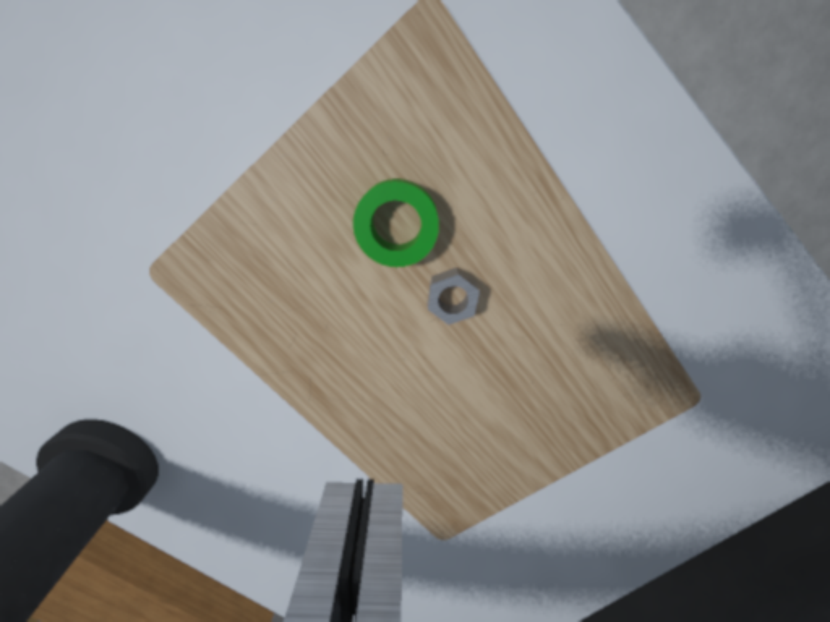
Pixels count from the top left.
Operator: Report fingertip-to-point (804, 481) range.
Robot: 44.5 cm.
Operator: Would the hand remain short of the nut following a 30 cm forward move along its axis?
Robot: No.
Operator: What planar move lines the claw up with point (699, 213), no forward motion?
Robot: Right: 19.6 cm, then up: 3.3 cm.
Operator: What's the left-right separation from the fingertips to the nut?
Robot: Right: 4.1 cm.
